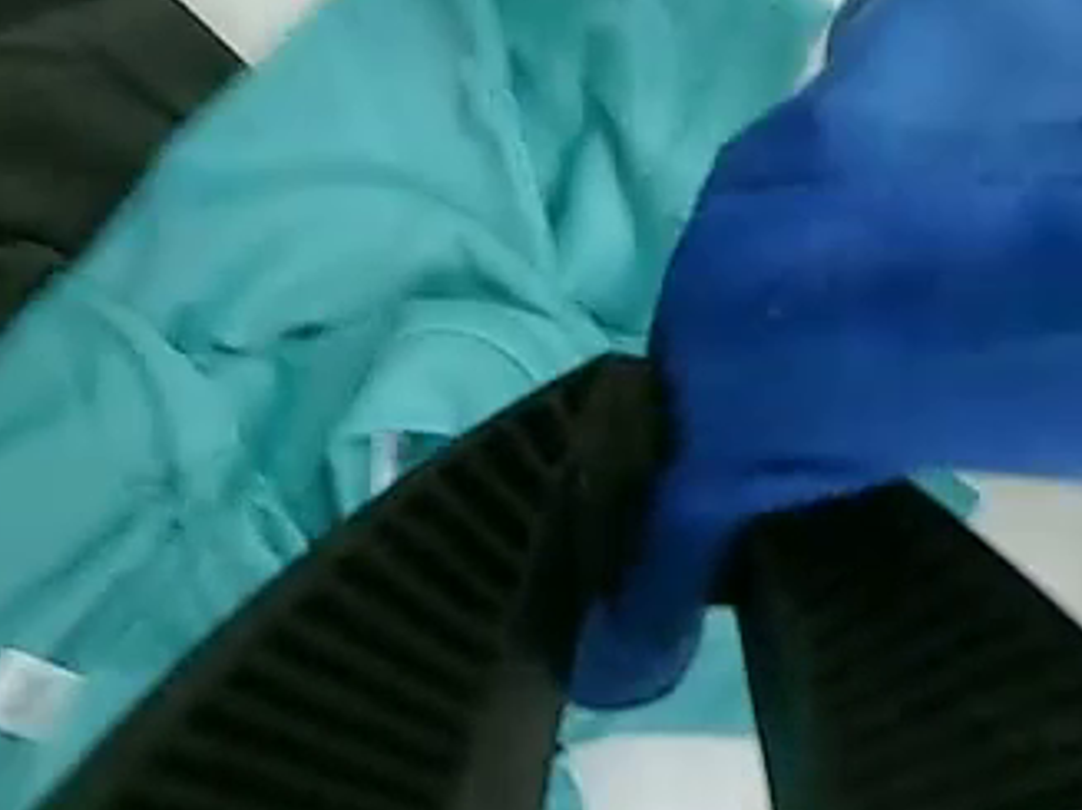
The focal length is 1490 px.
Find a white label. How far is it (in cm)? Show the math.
Position in the image: (24, 692)
Opposite edges: (4, 731), (39, 660)
Size in the image = sqrt((39 - 4)**2 + (731 - 660)**2) = 79 px
Real size ~ 1.4 cm
Depth = focal length * real size / size in the image = 1490 * 1.4 / 79 = 26.4 cm
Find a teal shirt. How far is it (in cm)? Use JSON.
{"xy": [428, 209], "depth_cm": 28.5}
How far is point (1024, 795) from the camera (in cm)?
8.4
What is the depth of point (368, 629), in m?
0.097
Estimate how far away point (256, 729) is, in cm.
8.8
